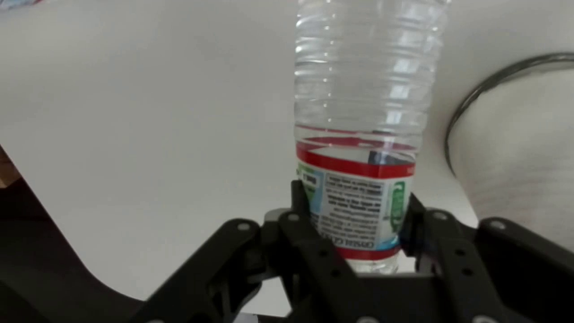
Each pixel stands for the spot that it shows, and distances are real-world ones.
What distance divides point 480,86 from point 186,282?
0.245 metres

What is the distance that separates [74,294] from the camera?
47.28 inches

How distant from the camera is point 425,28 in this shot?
4.90 inches

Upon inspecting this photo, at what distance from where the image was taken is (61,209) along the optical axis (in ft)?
1.364

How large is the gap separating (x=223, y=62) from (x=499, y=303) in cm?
24.2

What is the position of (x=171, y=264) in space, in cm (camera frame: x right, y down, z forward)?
(-15.7, 13.5, 44.1)

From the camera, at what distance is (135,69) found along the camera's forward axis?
0.281 metres

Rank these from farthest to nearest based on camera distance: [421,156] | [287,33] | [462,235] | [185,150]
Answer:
[185,150] → [421,156] → [287,33] → [462,235]

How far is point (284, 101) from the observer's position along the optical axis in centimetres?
27.4

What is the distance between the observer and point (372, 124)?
12.8 cm

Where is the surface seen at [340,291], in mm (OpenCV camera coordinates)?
(12, 31, 79)

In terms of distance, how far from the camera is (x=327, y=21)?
12.7 cm

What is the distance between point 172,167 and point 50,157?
0.144 meters

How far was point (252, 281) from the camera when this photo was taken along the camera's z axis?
0.118m

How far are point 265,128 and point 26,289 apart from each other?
1438 mm

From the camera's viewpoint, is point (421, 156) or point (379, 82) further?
point (421, 156)

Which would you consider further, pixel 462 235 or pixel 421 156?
pixel 421 156

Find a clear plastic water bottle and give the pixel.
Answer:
(363,90)
